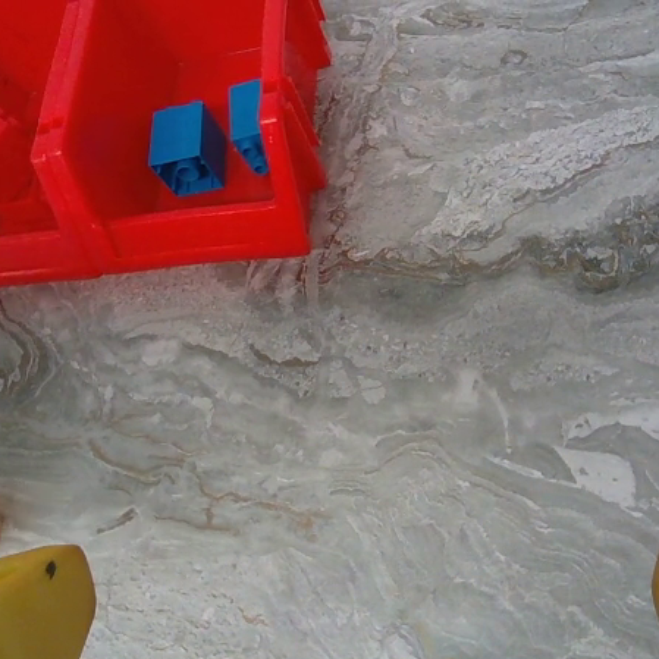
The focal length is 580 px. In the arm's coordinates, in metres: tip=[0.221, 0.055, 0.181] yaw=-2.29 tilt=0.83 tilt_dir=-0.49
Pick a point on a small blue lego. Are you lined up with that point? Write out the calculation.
Small blue lego: pixel (187, 140)
Where the gripper would land if lowered straight down: (469, 566)
Gap right in the image ≈ -0.134 m
Gap up in the image ≈ 0.224 m
Image right, in the arm's axes = (cos(yaw), sin(yaw)) = (cos(-2.29), sin(-2.29)) = (-0.659, -0.752)
Image up, in the arm's axes = (-sin(yaw), cos(yaw)) = (0.752, -0.659)
Move = gap right × image right + gap up × image up = -0.134 × (-0.659, -0.752) + 0.224 × (0.752, -0.659) = (0.257, -0.047) m
Target = tip + move = (0.221, 0.055) + (0.257, -0.047) = (0.478, 0.008) m
Distance to move = √(0.257² + (-0.047)²) = 0.261 m
Lined up (within 0.02 m)? 0.261 ≥ 0.02, so no
